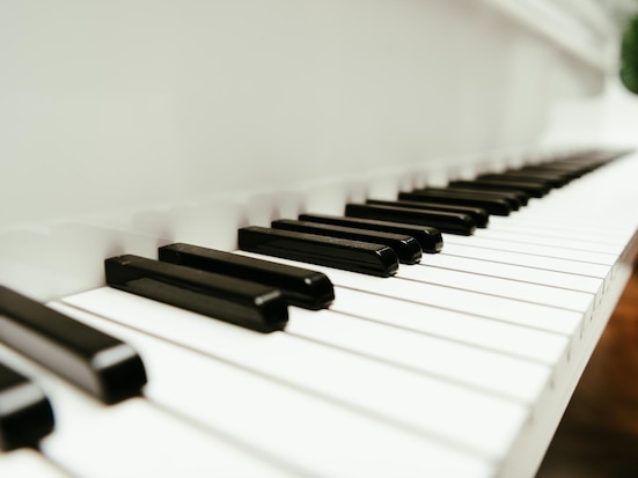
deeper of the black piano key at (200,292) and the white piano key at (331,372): The black piano key.
